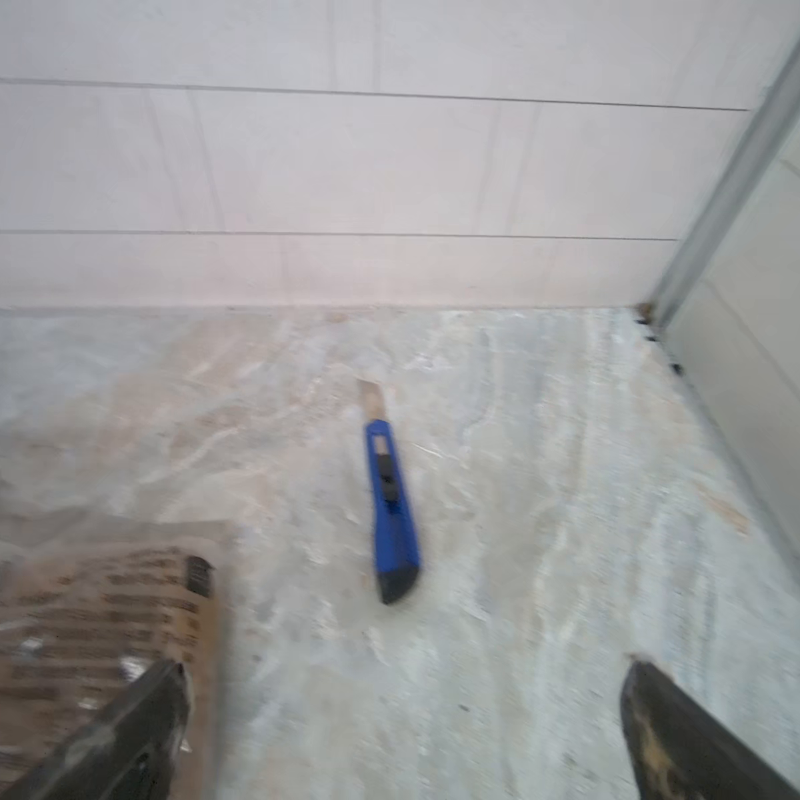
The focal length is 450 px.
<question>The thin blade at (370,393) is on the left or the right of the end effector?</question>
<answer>Left.</answer>
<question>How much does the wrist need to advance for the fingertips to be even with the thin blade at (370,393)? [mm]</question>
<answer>Approximately 353 millimeters.</answer>
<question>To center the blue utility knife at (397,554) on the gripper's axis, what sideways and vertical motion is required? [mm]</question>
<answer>6 millimeters right and 139 millimeters down.</answer>
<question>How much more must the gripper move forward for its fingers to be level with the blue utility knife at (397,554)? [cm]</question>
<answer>Approximately 19.8 centimeters.</answer>
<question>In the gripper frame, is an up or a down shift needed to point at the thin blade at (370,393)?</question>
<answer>Down.</answer>
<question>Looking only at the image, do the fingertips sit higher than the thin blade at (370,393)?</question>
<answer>No.</answer>
